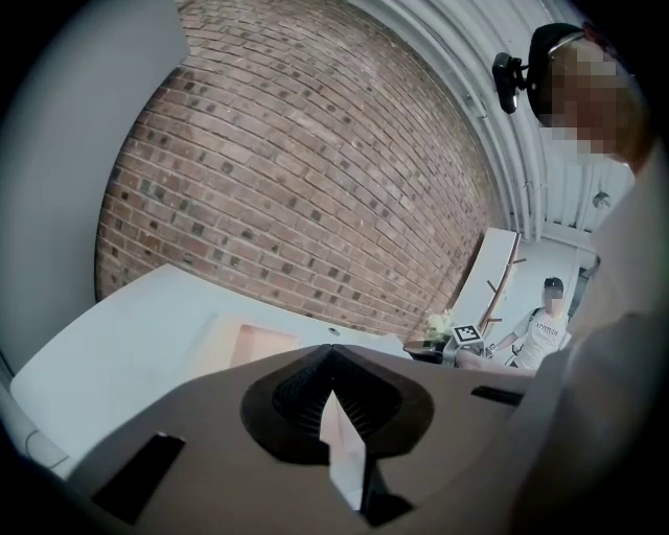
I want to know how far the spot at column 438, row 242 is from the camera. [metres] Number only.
0.91
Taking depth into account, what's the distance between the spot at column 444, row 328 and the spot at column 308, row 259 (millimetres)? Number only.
581
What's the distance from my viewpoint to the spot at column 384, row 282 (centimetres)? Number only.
82
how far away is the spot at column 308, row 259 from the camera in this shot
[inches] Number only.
25
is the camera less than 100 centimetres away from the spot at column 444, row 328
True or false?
True.
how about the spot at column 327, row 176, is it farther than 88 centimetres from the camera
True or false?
False.
